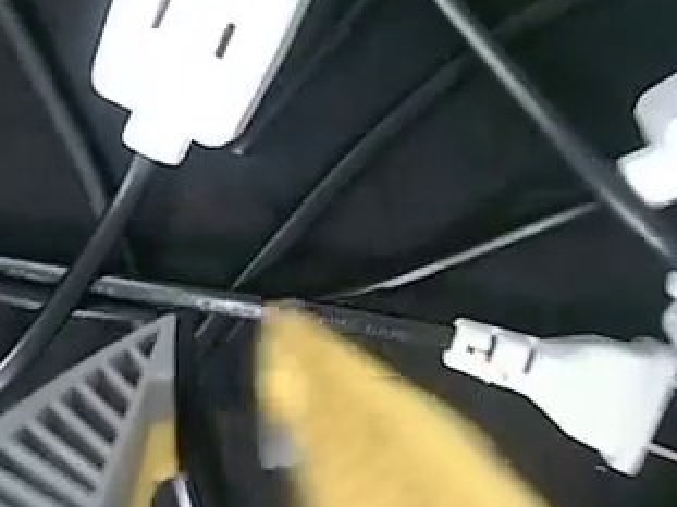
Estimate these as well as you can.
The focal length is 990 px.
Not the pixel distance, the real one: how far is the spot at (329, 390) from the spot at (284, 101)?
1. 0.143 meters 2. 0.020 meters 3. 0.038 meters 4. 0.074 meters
4
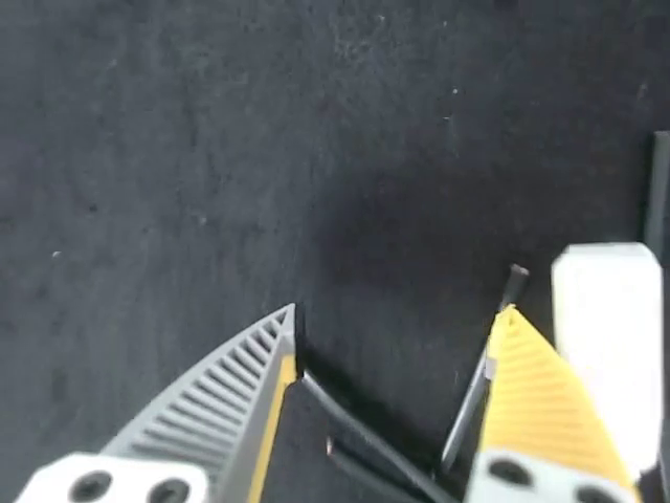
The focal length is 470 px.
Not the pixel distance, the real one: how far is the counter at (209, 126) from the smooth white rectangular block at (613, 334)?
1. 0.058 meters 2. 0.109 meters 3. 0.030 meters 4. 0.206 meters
2
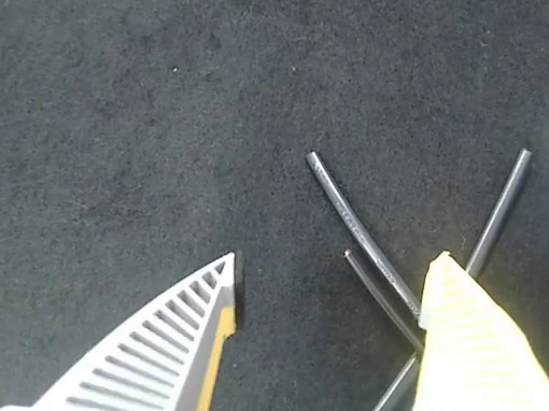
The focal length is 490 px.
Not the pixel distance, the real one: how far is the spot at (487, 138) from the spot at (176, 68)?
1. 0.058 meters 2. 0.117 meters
2
